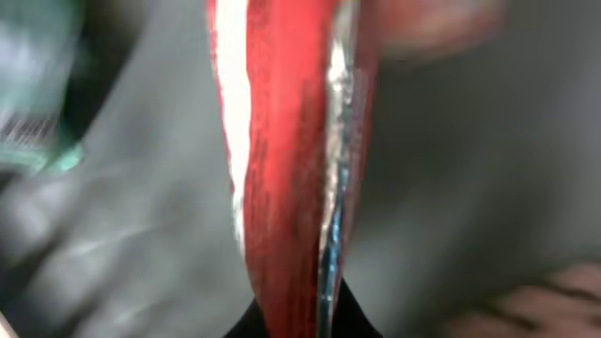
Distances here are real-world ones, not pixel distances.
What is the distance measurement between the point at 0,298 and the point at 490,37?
0.916 ft

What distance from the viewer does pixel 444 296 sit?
7.12 inches

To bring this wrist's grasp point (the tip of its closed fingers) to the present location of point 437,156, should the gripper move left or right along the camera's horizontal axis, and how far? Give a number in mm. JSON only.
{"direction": "right", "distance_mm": 75}

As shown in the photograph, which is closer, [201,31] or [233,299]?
[201,31]

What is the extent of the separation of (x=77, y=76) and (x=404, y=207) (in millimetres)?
172

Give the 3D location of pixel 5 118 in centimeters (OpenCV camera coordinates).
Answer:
(-9.7, -1.7, 9.9)

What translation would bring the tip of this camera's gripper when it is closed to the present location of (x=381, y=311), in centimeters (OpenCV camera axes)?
(4.7, 4.9, 8.2)

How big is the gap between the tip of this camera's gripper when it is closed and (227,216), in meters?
0.072

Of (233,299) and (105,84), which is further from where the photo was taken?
(233,299)

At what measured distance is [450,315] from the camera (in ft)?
0.592

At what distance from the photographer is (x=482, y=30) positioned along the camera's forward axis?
0.525 feet

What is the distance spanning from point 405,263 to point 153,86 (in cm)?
16.2

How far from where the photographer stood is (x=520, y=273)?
0.182 meters

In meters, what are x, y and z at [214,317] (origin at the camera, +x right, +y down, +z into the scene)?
(-0.048, 0.081, 0.165)

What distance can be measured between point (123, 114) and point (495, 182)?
0.201 m

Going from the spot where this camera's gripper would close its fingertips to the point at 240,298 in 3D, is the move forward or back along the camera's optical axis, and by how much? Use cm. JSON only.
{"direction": "forward", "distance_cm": 7.0}

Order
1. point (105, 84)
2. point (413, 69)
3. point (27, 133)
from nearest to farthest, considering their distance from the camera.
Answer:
point (27, 133) < point (105, 84) < point (413, 69)

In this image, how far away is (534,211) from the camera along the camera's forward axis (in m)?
0.185

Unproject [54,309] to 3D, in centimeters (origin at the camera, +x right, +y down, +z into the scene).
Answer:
(-12.3, 7.0, 15.0)

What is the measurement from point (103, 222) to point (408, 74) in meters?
0.168

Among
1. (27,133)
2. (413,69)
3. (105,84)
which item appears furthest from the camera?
(413,69)

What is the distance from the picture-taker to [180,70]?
0.454ft

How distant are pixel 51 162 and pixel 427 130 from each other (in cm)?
18.4

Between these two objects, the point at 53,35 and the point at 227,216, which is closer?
the point at 53,35

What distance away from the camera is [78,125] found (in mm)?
137

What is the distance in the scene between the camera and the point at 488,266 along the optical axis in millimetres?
184

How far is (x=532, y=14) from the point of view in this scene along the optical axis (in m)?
0.164
